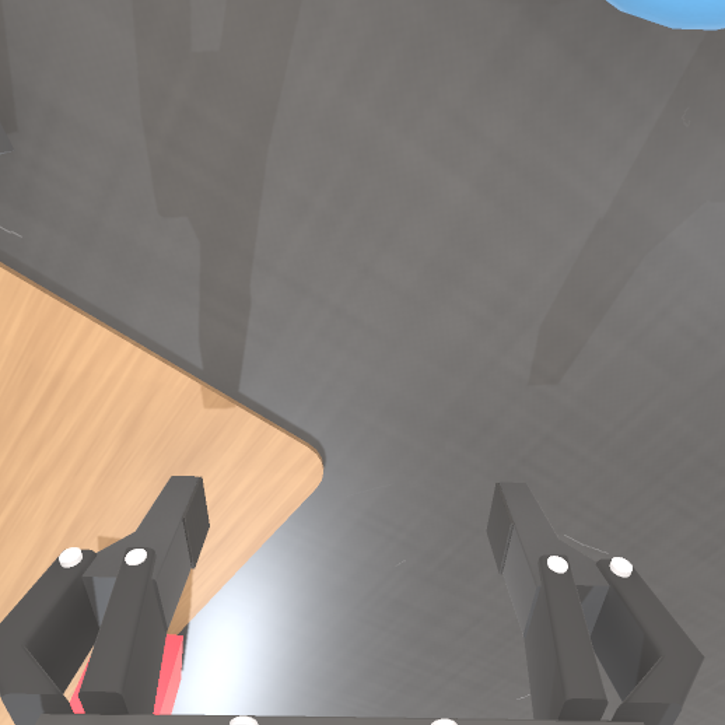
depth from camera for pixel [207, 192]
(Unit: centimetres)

~12.6 cm

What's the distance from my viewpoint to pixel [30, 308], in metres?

~0.136 m

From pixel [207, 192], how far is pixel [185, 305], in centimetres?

~3.2 cm

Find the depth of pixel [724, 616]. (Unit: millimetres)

~213 mm

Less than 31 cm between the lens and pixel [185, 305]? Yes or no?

yes

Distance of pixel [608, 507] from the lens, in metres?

~0.181 m

